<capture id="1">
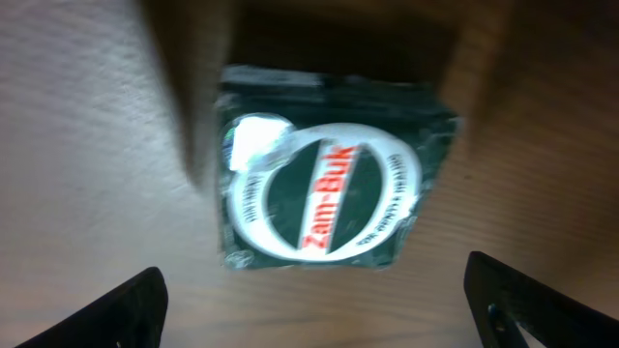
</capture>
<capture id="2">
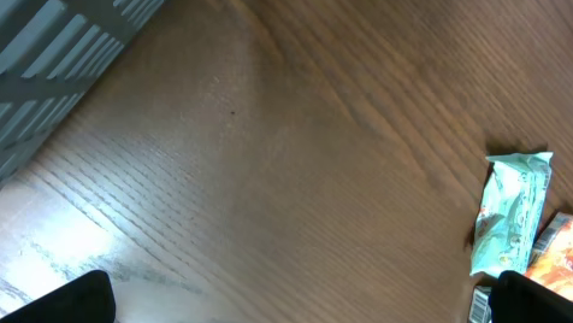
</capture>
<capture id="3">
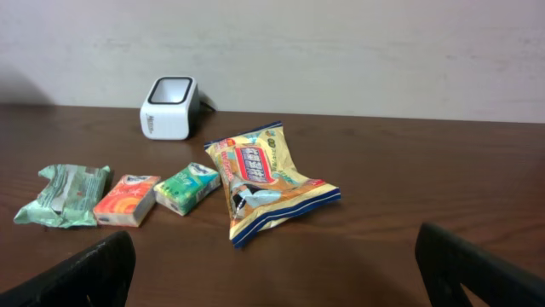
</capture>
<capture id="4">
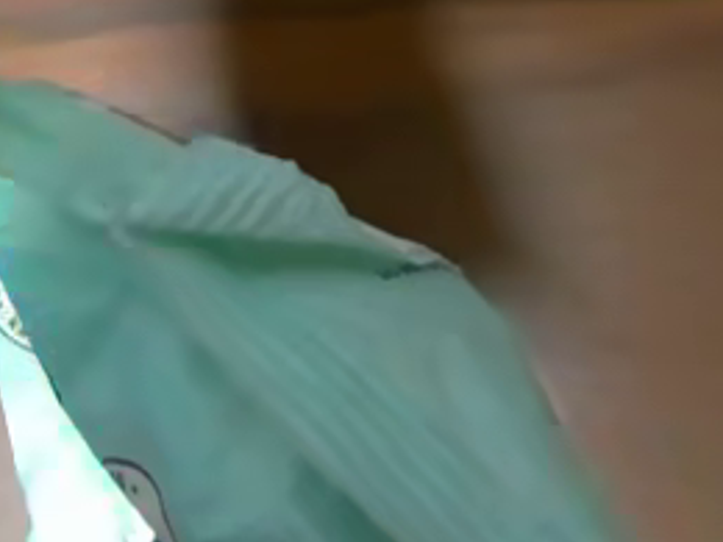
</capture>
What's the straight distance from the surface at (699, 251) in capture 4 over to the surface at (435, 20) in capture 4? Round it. 6 cm
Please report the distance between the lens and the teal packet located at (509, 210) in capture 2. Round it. 33 cm
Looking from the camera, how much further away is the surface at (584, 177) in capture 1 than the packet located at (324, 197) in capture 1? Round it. 5 cm
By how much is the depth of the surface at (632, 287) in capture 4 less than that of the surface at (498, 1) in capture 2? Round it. 16 cm
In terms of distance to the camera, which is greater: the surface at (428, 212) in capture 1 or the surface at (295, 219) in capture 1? the surface at (428, 212) in capture 1
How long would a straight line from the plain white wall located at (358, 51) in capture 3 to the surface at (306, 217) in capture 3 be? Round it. 36 cm
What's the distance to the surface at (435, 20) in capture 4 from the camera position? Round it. 15 cm
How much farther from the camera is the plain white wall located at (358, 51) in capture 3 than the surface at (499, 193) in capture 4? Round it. 37 cm
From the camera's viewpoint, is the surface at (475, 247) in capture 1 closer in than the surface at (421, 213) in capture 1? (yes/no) no
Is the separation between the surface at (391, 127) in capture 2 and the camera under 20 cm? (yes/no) no
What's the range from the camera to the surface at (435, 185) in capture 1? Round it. 13 cm
